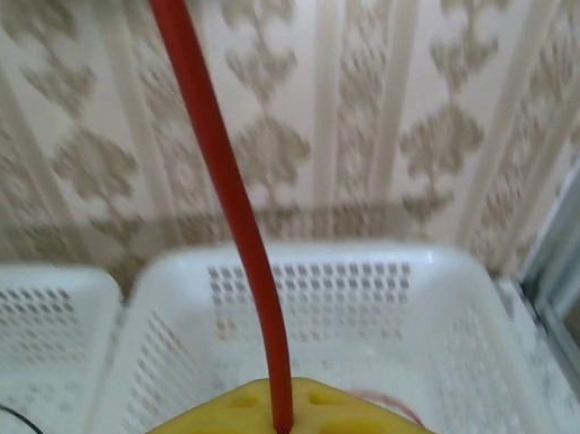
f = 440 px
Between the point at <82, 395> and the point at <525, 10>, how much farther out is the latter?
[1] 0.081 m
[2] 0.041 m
2
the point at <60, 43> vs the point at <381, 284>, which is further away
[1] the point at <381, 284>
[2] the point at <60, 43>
1
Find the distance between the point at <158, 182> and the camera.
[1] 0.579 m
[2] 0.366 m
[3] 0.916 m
2
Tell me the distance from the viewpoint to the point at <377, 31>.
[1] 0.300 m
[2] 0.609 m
1
